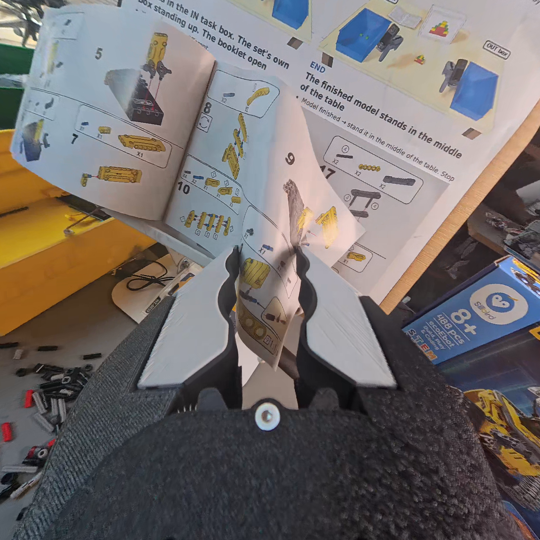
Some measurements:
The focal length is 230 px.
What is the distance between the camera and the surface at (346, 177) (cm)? Roughly 16.3cm from the viewpoint.
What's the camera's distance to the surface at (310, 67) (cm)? The surface at (310, 67) sits about 15.1cm away.
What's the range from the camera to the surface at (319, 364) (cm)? It's about 6.8cm away.
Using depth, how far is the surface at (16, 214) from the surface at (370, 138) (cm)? Looks like 48.6cm.
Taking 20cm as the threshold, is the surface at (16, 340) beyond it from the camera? yes
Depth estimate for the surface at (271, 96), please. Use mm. About 128mm.
